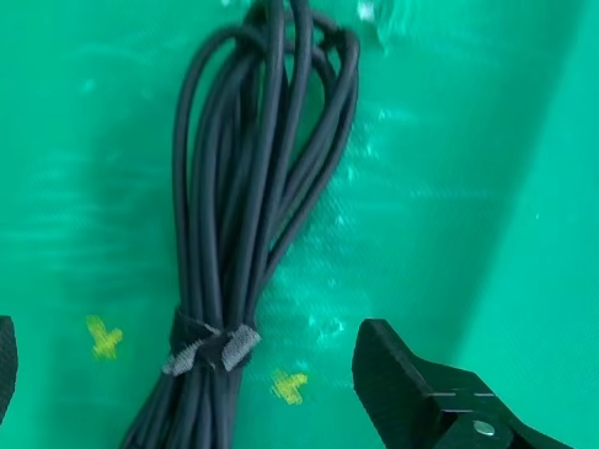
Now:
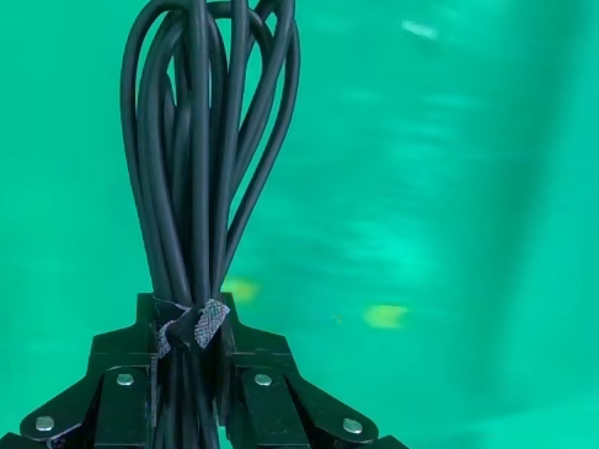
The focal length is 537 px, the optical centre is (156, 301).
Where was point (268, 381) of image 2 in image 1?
on the gripper
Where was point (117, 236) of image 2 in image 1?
out of view
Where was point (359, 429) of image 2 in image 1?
on the gripper
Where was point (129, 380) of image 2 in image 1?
on the gripper
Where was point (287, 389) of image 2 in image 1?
on the gripper
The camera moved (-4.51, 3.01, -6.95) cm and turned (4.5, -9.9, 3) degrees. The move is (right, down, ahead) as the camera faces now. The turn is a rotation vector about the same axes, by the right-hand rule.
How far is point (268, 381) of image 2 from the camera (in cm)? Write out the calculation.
Match in image 1: it moves with the camera, so can't triangulate
Depth ≈ 12.0 cm
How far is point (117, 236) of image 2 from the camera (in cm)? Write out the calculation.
Match in image 1: out of view, so can't triangulate
Depth ≈ 26.7 cm
